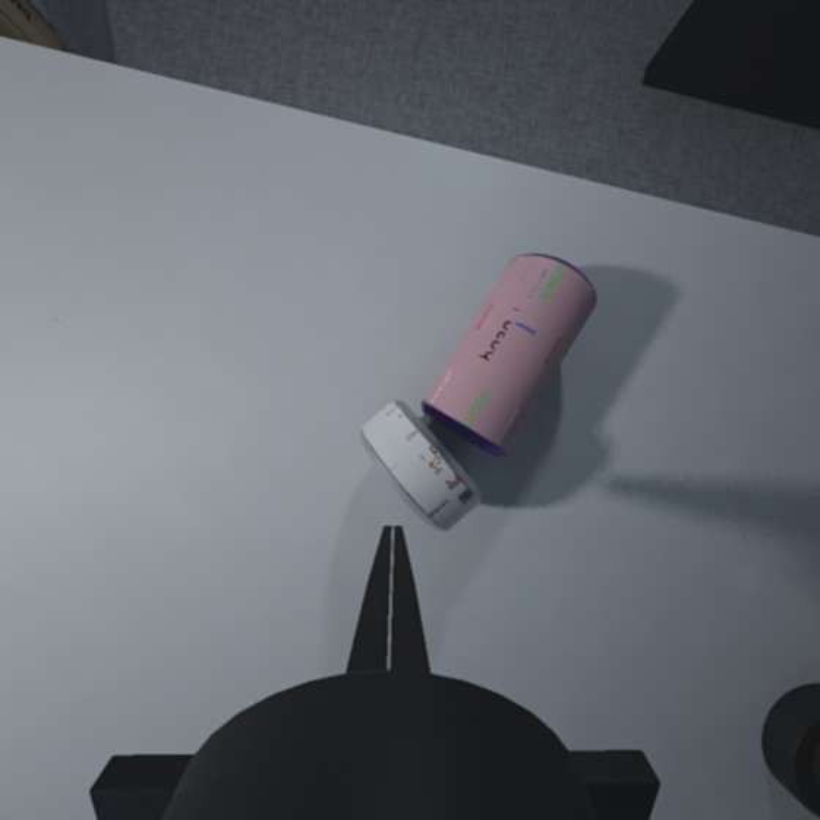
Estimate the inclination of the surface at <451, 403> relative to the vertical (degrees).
56
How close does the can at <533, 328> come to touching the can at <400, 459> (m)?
0.006
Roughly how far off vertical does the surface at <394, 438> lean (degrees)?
54
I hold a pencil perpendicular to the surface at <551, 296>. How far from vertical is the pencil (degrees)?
4
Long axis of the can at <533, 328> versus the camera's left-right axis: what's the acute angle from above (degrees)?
58
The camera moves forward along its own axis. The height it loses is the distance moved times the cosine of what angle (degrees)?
2
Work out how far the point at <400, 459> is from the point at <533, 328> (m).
0.109
